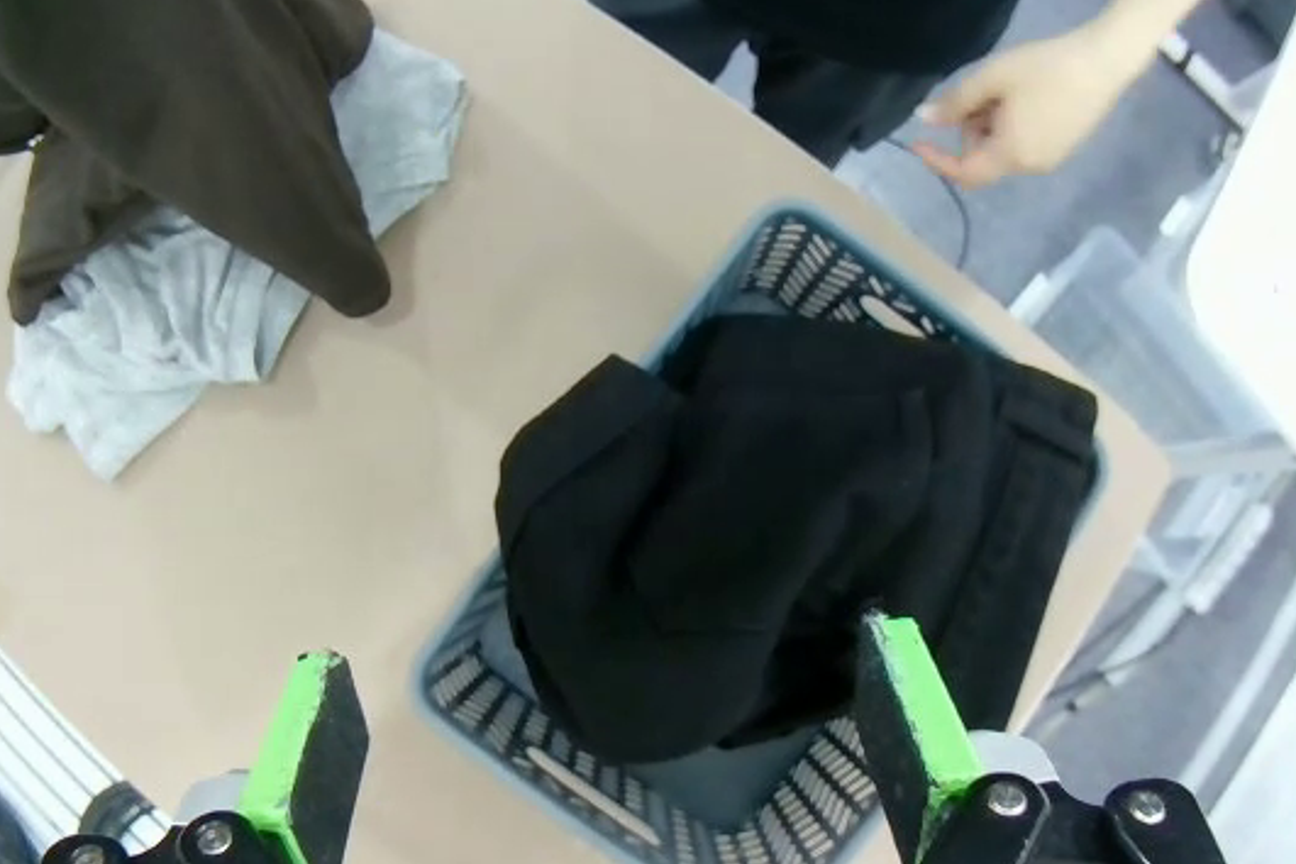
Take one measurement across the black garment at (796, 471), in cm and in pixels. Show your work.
Real size ≈ 19.2 cm
Edges: (782, 319), (821, 717)
Apparent size = √((821 - 782)² + (717 - 319)²) = 400 px
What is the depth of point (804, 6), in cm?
60.9
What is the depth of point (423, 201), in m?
0.528
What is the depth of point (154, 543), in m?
0.501
